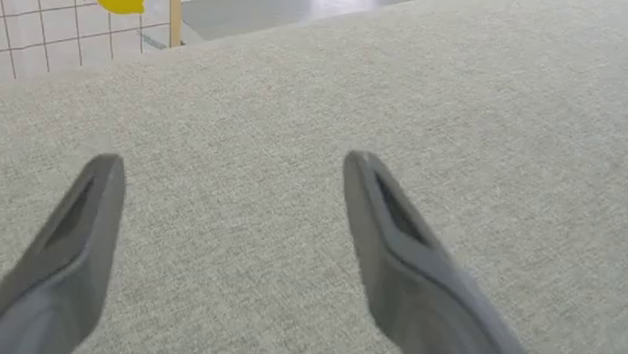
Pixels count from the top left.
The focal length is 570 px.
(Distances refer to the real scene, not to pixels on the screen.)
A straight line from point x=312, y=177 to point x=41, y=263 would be 17 centimetres long.
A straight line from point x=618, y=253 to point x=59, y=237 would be 22 centimetres long.
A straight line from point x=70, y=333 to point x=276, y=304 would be 11 centimetres long.
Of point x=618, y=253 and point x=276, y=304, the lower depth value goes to point x=276, y=304.
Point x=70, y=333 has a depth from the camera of 8 centimetres.
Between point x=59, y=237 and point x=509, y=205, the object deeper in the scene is point x=509, y=205.
